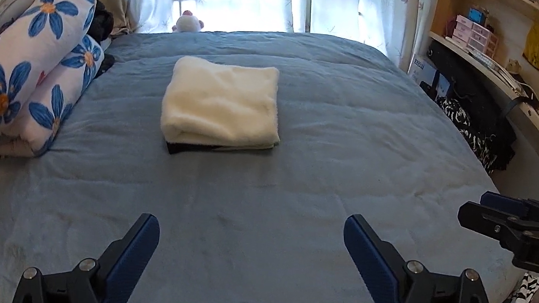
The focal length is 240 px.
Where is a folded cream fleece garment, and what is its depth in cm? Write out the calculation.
Position in the image: (221, 101)
Opposite edges: (161, 105), (276, 104)
Apparent size = sqrt((276 - 161)^2 + (105 - 104)^2) = 115 px
Physical size: about 27.1 cm
Distance from the camera = focal length * physical size / apparent size = 240 * 27.1 / 115 = 56.6 cm
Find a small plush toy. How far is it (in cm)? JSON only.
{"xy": [188, 22], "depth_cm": 120.8}
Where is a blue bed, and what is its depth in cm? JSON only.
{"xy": [326, 168], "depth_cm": 51.9}
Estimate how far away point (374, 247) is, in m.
0.081
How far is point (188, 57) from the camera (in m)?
0.663
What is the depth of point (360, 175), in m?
0.507
